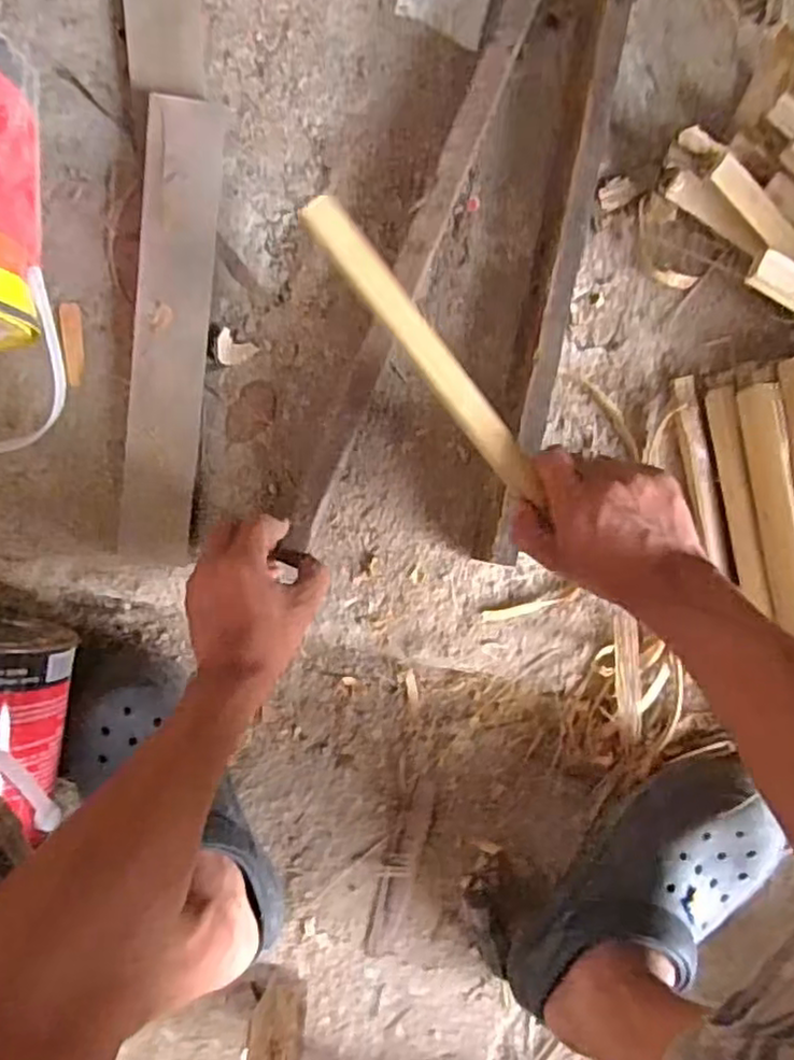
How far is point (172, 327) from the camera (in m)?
0.528
